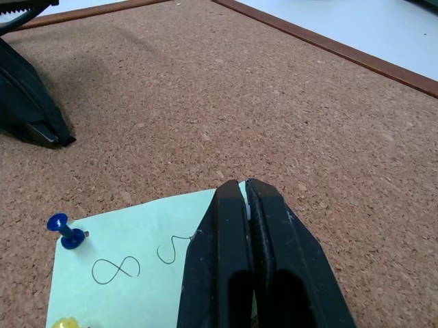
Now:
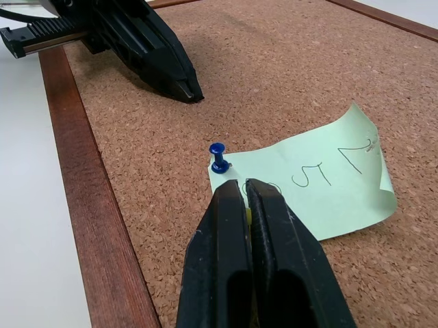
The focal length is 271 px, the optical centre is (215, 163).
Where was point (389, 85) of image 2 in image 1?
[289, 108]
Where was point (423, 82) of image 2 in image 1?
[322, 102]
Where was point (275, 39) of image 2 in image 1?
[176, 59]
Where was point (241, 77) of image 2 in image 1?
[128, 109]
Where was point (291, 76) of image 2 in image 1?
[184, 104]
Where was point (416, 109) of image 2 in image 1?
[312, 135]
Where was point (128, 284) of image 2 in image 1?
out of view
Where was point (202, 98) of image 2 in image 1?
[72, 140]
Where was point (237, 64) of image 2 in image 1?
[126, 92]
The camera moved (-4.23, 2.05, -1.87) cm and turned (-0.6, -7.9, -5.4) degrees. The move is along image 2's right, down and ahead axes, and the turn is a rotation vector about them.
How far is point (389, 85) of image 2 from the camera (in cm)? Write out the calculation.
Same point in image 1: (289, 108)
Lens distortion: small
Corrected for the turn = (289, 108) rotated by (0.6, 7.9, 5.4) degrees = (337, 112)
Disparity in x = 337 - 389 = -52 px
Pixels from centre = 337 - 215 = 122 px
Depth = (focal length × move right - pixels from centre × move ahead) / disparity = (271 × (-4.23) - 122 × (-1.87)) / (-52) = (-1146.33 - (-228.14)) / (-52) = -918.19 / (-52) = 17.7 cm
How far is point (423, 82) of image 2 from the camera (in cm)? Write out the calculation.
Same point in image 1: (322, 102)
Lens distortion: small
Corrected for the turn = (322, 102) rotated by (0.6, 7.9, 5.4) degrees = (374, 108)
Disparity in x = 374 - 423 = -49 px
Pixels from centre = 374 - 215 = 159 px
Depth = (focal length × move right - pixels from centre × move ahead) / disparity = (271 × (-4.23) - 159 × (-1.87)) / (-49) = (-1146.33 - (-297.33)) / (-49) = -849 / (-49) = 17.3 cm
